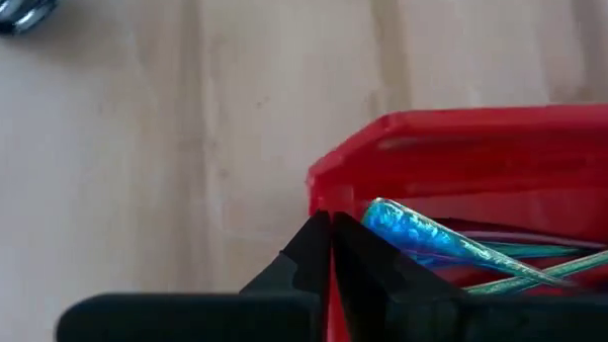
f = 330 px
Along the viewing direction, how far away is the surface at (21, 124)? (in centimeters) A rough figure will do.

about 17 cm

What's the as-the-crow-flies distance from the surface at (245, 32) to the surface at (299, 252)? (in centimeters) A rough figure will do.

about 14 cm

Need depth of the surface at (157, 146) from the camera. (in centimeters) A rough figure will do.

about 16 cm

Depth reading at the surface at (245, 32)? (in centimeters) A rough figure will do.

about 17 cm

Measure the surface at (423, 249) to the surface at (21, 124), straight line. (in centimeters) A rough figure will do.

about 20 cm

